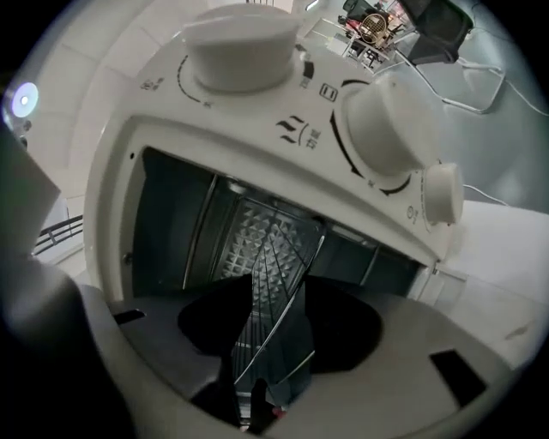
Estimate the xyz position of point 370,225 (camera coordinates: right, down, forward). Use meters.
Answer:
(0.039, 0.005, 0.048)

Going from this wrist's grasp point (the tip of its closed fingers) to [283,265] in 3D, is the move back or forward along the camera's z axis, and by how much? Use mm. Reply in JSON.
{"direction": "forward", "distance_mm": 206}

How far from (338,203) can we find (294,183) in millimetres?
21

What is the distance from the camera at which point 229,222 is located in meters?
0.288

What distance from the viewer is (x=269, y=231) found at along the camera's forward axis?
0.301 m

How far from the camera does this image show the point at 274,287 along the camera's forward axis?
31.5 cm

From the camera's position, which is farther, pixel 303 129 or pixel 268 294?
pixel 268 294

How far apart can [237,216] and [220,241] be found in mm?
74

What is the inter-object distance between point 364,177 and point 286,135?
3.6 centimetres

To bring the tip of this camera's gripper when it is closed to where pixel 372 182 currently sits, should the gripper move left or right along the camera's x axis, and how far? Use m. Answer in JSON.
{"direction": "right", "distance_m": 0.042}

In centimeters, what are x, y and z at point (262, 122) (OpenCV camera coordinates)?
(-0.5, -3.3, 4.1)

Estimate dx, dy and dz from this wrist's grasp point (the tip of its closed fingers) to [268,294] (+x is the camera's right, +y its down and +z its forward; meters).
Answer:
(-0.015, 0.161, 0.209)

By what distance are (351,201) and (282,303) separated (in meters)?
0.369

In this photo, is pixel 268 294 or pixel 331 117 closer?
pixel 331 117

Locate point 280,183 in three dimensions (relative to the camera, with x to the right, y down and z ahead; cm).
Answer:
(0.2, -1.3, 5.0)

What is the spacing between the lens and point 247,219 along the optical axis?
29.1 centimetres

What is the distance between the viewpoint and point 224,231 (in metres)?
0.289

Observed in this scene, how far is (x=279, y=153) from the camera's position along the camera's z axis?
0.147 ft

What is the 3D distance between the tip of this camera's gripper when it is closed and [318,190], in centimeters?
8.7

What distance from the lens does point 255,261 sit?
305 mm

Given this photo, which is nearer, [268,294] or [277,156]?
[277,156]

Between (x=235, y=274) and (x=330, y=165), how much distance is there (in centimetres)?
32.9

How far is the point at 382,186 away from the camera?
0.040 m

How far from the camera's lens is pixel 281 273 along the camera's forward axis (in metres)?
0.314
